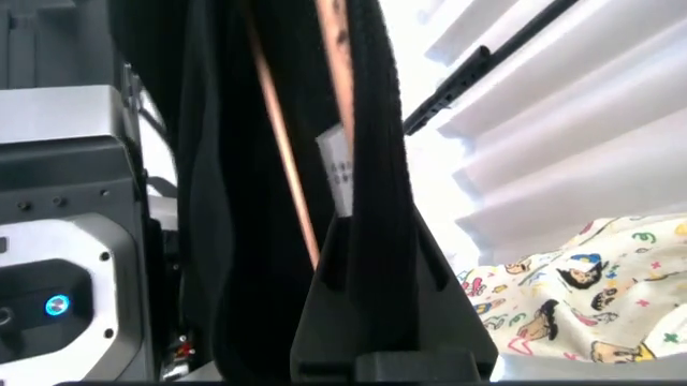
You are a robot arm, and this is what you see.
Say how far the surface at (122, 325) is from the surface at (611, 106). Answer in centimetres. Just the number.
109.9

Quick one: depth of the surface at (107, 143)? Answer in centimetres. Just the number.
30.2

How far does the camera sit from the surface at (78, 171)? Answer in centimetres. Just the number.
30.4

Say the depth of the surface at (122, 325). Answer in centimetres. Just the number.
27.4

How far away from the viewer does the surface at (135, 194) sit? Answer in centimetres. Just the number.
31.8

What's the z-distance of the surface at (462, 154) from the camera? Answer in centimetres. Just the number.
138.0

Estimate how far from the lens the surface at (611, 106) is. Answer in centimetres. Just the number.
87.1

